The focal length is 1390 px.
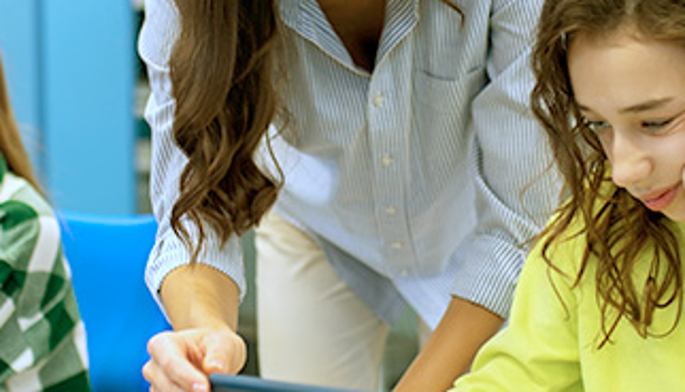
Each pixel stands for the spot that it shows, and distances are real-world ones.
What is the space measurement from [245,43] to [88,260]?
22.4 inches

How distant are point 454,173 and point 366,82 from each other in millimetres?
171

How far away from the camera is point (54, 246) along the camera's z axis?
1807 millimetres

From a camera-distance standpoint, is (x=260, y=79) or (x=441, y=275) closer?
(x=260, y=79)

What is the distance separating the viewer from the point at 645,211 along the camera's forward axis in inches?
46.6

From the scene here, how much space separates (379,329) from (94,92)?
6.99 ft

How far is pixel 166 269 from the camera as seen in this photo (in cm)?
150

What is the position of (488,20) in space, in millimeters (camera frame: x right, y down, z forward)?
(157, -189, 1493)

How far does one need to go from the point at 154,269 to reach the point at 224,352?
0.41 metres

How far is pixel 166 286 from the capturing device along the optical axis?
1.48 metres

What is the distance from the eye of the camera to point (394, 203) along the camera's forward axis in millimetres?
1621

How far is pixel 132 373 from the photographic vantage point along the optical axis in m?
1.84

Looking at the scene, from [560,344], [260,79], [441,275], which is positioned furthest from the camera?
[441,275]

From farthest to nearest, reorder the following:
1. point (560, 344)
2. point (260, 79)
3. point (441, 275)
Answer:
point (441, 275) > point (260, 79) > point (560, 344)

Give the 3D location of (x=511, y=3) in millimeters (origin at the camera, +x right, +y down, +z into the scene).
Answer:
(178, -203, 1461)

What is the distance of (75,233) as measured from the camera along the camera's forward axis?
1.92 meters

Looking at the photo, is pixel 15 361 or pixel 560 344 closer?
pixel 560 344

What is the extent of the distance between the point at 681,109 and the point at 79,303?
1.05 metres

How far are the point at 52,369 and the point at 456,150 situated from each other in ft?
1.98

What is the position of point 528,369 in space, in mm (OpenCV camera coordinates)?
(161, 150, 1211)

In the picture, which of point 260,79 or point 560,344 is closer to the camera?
point 560,344

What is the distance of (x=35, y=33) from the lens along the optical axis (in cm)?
374

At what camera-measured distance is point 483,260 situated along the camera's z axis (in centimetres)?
145
